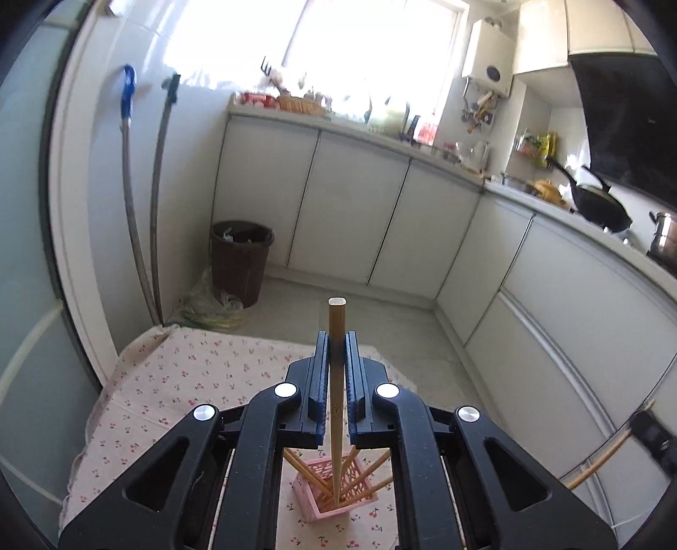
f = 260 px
Tell me which of pixel column 369, row 494 and pixel column 408, row 271 sits nearer to the lens. pixel column 369, row 494
Tell me which of pixel column 529, row 268 and pixel column 265, row 326 sits nearer to the lens. pixel column 529, row 268
Tell me which of pixel column 496, row 281 and pixel column 365, row 71 sits nearer to the lens. pixel column 496, row 281
Kindly provide the distance between pixel column 265, row 326 and pixel column 529, row 268. 100.0 centimeters
distance camera pixel column 153, row 288 55.8 centimeters
Roughly how far is pixel column 408, row 271 from pixel column 496, row 281 in the actual scene? 45.9 centimeters
distance from pixel column 153, row 288 to pixel column 369, row 494? 65.7 centimeters
